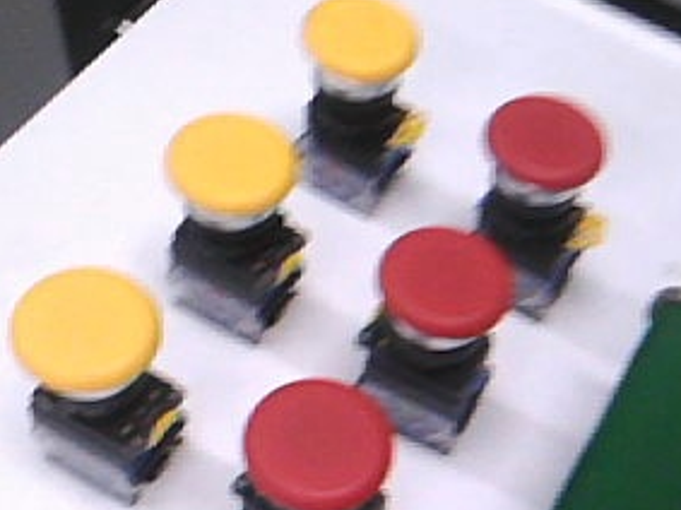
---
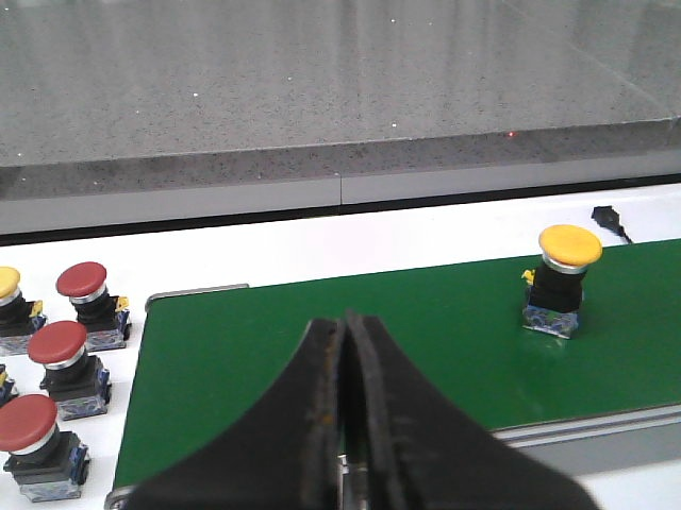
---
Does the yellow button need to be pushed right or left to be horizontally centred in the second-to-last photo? right
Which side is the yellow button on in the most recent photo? right
